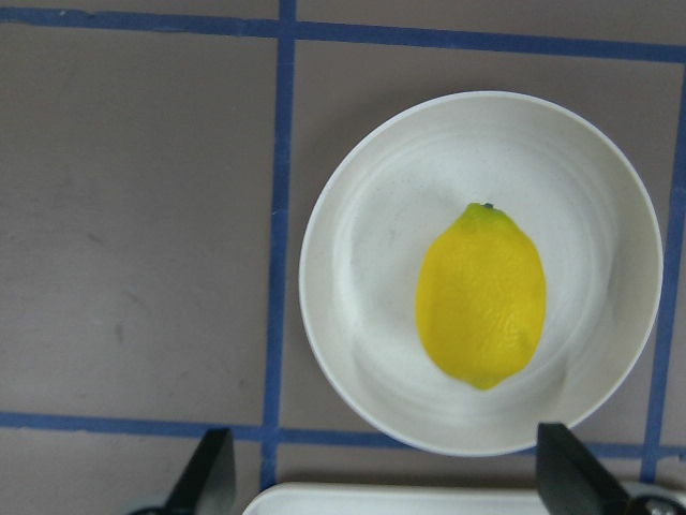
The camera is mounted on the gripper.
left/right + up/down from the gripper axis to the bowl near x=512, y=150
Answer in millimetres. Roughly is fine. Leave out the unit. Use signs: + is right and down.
[83, -104]

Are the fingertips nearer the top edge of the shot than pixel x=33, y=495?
yes

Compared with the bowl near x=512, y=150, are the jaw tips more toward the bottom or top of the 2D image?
bottom

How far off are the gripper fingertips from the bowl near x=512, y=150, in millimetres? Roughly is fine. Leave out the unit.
190

